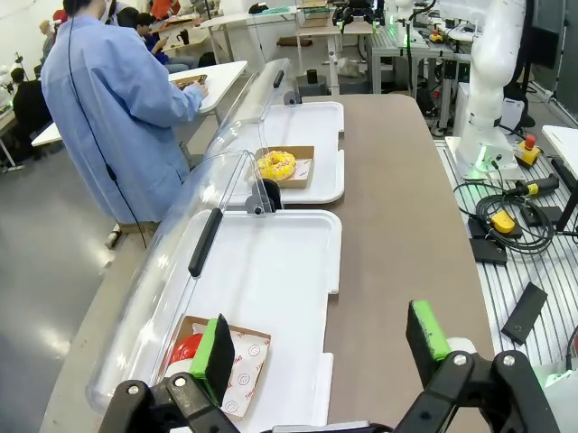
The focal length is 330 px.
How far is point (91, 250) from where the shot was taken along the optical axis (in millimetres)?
1920

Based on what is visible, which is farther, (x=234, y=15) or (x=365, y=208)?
(x=234, y=15)

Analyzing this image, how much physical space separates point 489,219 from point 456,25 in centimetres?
224.6

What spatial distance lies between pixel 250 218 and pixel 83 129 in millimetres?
547

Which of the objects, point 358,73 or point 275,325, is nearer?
point 275,325

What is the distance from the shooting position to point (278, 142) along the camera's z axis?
2.774ft

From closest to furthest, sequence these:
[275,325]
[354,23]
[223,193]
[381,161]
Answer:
[223,193]
[275,325]
[381,161]
[354,23]

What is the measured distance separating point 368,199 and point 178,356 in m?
0.462

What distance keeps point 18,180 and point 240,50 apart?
3.080 m

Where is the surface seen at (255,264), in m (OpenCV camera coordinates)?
(-0.057, 0.077, 0.567)

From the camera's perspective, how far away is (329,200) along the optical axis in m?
0.634

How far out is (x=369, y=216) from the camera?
0.623 metres

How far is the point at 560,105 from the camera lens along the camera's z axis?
262.8 centimetres

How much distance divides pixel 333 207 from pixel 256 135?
0.691 feet

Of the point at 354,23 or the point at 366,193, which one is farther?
the point at 354,23

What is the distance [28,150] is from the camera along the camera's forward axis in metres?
3.206

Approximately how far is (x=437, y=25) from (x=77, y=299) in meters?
3.229

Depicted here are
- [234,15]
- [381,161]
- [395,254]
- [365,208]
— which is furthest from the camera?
[234,15]

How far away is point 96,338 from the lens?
1422 millimetres

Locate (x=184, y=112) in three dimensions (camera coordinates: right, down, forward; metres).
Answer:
(-0.299, -0.315, 0.881)

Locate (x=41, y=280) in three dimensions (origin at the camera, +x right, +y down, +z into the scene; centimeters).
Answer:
(-170.6, 41.0, 178.9)

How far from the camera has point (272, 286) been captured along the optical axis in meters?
0.530

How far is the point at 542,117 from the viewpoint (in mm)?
2491
